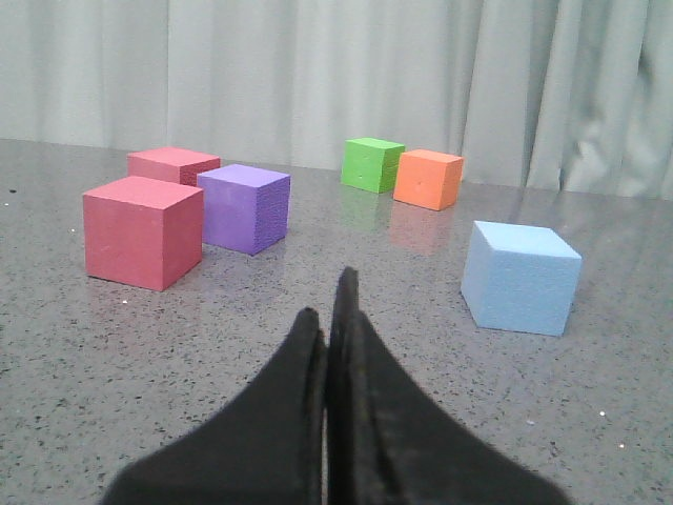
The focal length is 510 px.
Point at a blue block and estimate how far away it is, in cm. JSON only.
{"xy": [522, 270], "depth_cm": 34.1}
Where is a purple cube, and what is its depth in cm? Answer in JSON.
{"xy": [246, 199], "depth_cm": 42.1}
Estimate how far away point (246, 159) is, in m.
0.77
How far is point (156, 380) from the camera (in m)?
0.27
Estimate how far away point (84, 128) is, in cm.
75.0
